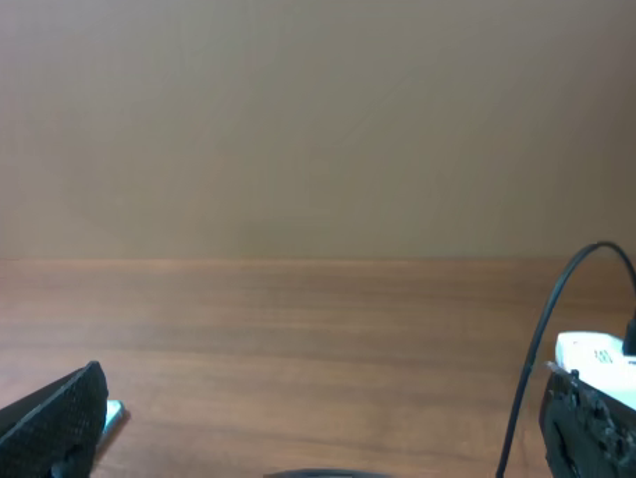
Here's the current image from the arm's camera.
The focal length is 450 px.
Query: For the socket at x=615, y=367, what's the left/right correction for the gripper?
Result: Right by 20.4 centimetres.
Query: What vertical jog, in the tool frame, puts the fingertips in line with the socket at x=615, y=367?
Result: Down by 15.0 centimetres.
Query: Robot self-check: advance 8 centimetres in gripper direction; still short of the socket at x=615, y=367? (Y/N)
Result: Y.
